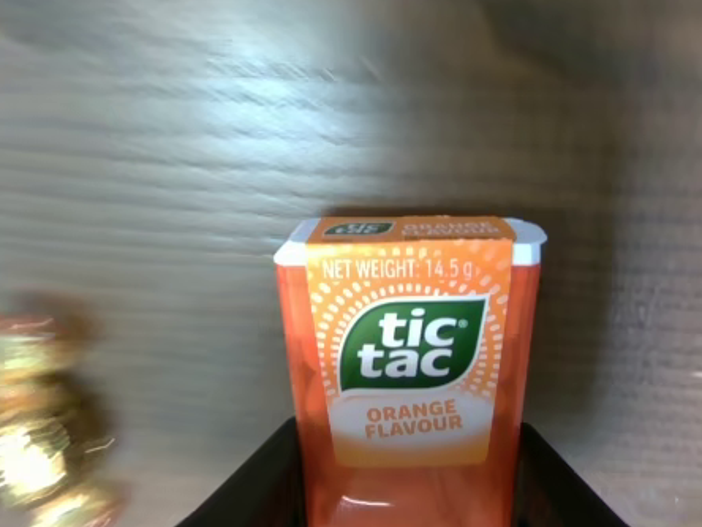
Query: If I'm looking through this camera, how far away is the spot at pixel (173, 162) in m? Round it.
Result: 0.10
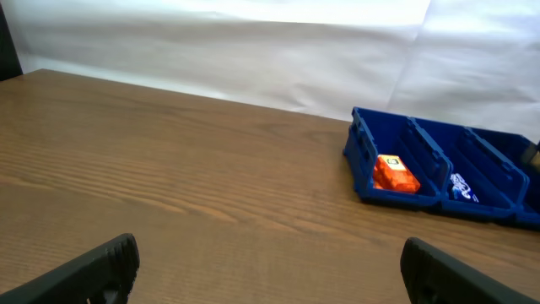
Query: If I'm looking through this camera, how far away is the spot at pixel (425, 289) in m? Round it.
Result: 0.08
